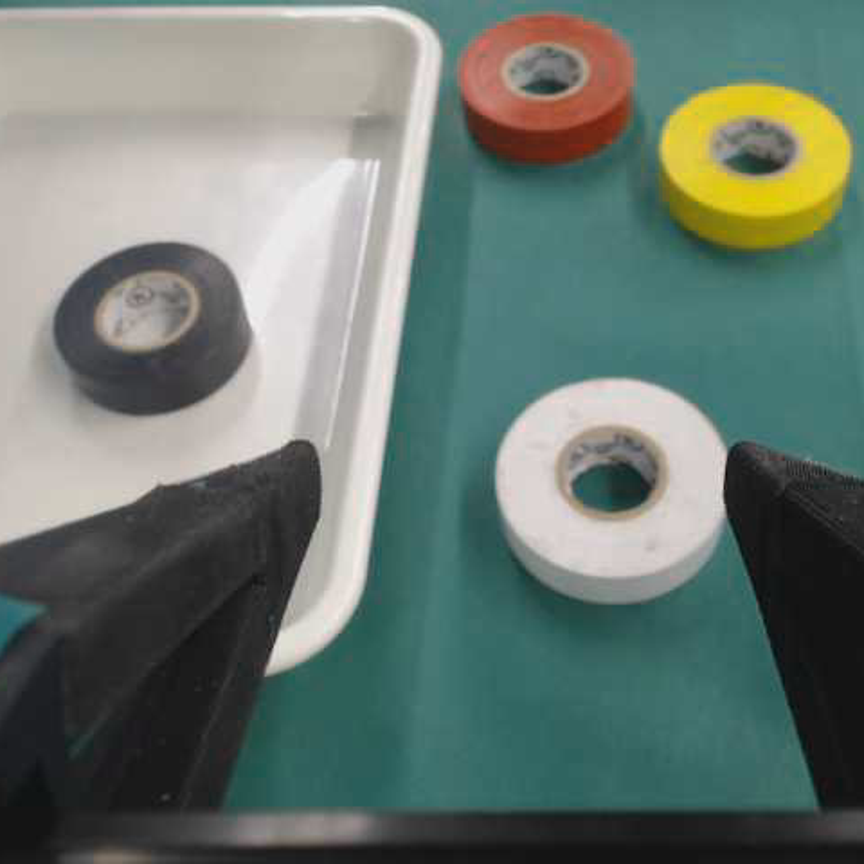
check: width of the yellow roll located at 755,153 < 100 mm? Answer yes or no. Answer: yes
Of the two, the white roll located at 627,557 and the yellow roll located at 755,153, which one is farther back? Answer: the yellow roll
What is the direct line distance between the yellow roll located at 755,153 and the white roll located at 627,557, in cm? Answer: 20.5 cm
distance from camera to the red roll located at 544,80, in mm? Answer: 505 mm
